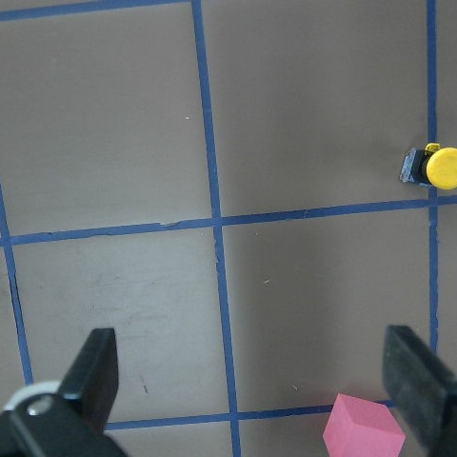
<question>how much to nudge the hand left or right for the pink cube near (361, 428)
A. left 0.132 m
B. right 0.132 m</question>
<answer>B</answer>
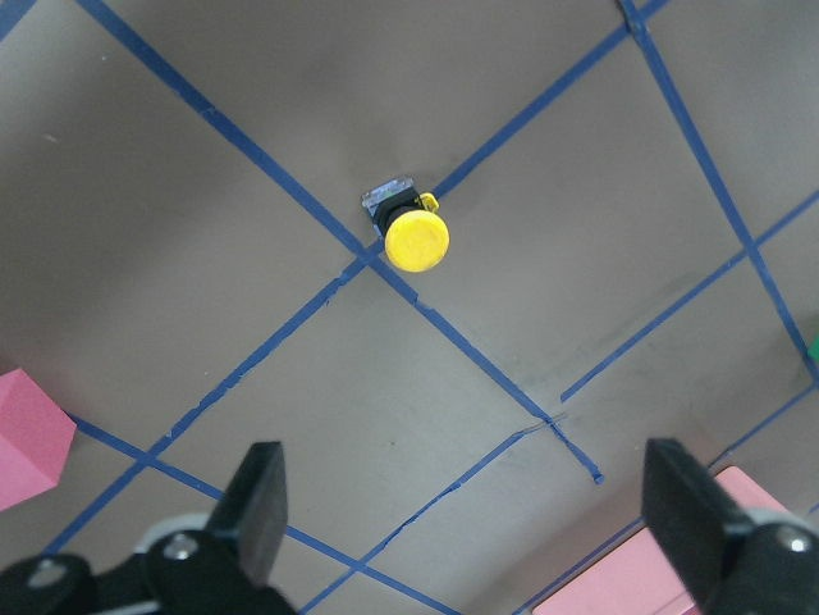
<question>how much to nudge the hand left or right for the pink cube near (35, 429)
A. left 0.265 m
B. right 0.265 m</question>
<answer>A</answer>
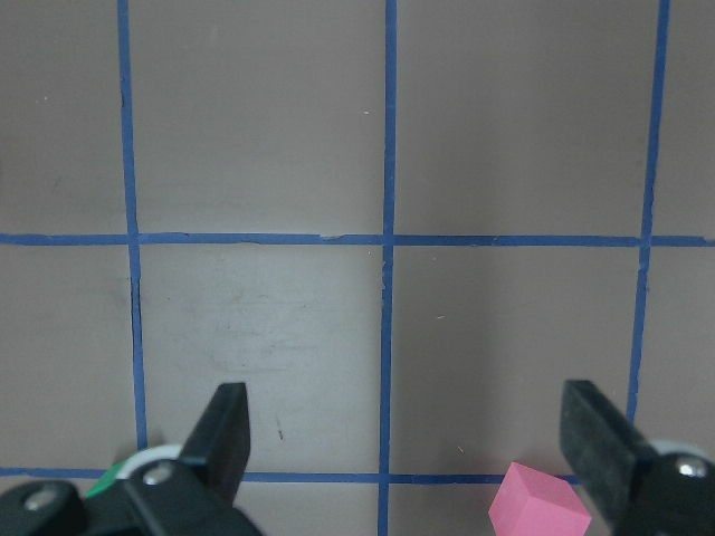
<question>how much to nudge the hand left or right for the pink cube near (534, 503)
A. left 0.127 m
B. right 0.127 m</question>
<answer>B</answer>
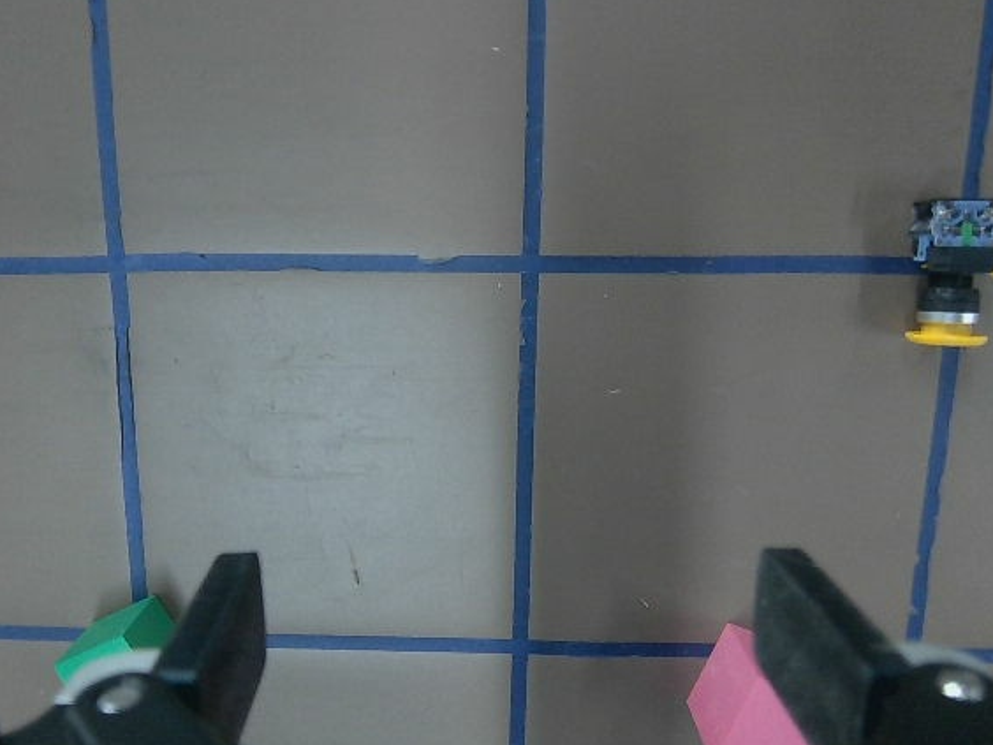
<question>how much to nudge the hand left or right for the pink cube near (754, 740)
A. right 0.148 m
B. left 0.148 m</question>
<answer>A</answer>
